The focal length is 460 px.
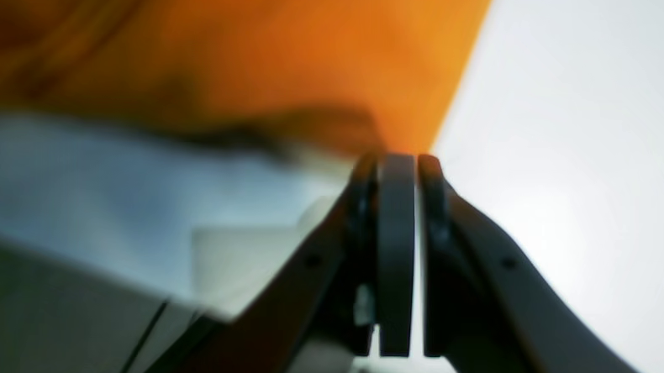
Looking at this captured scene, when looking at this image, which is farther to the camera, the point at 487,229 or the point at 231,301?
the point at 231,301

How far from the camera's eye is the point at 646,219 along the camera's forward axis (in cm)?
17.6

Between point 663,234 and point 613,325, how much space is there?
0.148ft

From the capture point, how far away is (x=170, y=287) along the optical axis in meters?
0.20

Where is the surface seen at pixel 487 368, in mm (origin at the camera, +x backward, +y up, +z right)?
(-72, -31, 26)

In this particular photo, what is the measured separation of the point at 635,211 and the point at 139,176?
20.1 cm

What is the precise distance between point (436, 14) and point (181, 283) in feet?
0.46

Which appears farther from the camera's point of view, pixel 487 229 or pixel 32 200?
pixel 32 200

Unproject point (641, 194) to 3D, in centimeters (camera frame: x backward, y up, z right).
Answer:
(-17.6, -0.3, 13.0)

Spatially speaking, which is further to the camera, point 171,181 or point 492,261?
point 171,181

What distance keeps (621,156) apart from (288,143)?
135mm

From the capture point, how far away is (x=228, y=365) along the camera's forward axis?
6.3 centimetres

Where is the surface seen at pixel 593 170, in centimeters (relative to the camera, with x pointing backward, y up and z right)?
(-17.7, 0.7, 10.7)

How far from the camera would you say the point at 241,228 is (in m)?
0.19

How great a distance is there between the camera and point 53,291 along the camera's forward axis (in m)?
1.05

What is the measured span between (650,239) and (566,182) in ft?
0.15

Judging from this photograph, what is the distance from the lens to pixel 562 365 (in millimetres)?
54

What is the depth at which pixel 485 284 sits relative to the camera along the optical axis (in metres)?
0.07

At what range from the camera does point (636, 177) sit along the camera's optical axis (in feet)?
0.57

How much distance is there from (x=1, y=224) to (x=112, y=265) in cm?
4.3

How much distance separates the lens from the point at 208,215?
0.627 ft
